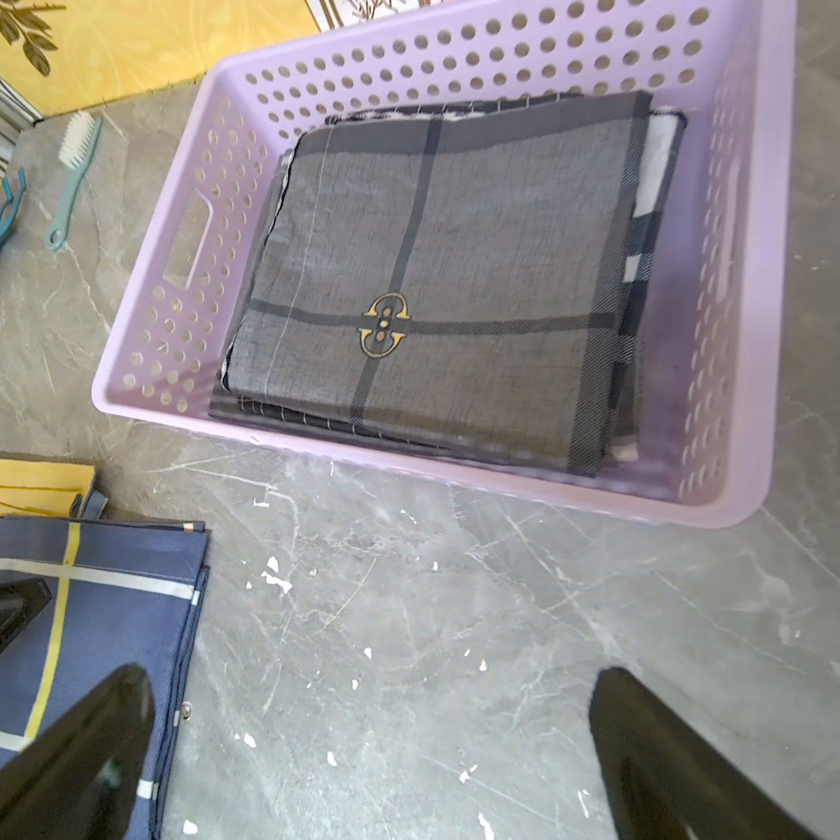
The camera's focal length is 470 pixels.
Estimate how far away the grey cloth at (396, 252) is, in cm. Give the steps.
Physical span: about 21.8 cm
Edges: (268, 233), (624, 286)
Apparent span = sqrt((624 - 268)^2 + (286 - 233)^2) = 360 px
Depth = focal length * physical span / apparent span = 470 * 21.8 / 360 = 28.5 cm
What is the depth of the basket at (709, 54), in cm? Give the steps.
Physical span: about 34.3 cm
Edges: (148, 227), (783, 265)
Apparent span = sqrt((783 - 148)^2 + (265 - 227)^2) = 636 px
Depth = focal length * physical span / apparent span = 470 * 34.3 / 636 = 25.3 cm
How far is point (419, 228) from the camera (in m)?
0.29
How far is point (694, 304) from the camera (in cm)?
25.6
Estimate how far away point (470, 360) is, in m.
0.25
